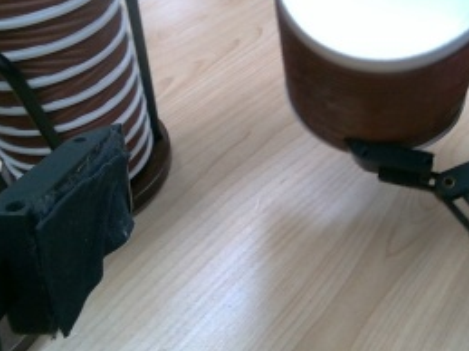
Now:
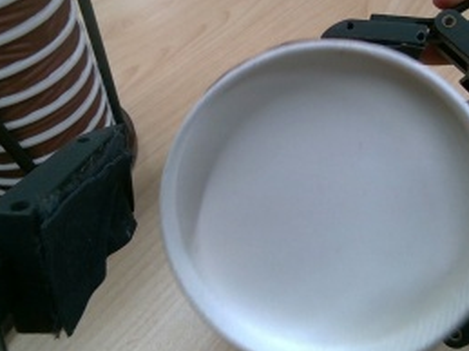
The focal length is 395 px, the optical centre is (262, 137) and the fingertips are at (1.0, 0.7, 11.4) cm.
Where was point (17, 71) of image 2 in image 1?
[71, 75]
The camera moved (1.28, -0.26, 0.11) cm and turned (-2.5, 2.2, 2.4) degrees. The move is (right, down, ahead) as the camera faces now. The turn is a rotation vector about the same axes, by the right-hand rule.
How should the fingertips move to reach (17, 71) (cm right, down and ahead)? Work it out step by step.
Same point in image 1: (71, 75)
Lens distortion: small
With the camera's turn undone = (71, 75) rotated by (2.5, -2.2, -2.4) degrees = (48, 64)
Parallax in x = 48 - 17 = 31 px
Pixels from centre = 48 - 262 = -214 px
Depth = (focal length * move right - pixels from centre * move ahead) / parallax = (395 * 1.28 - (-214) * 0.11) / 31 = (505.6 - (-23.54)) / 31 = 529.14 / 31 = 17.1 cm
Right of the camera = (x - centre x) * depth / focal length = (17 - 262) * 17.1 / 395 = -10.6 cm
Down from the camera = (y - centre y) * depth / focal length = (71 - 137) * 17.1 / 395 = -2.9 cm
Offset = (right, down, depth) - fingertips = (-10.6, -2.9, 17.1) - (1.0, 0.7, 11.4) = (-11.6, -3.6, 5.7) cm
Between the fingers? no
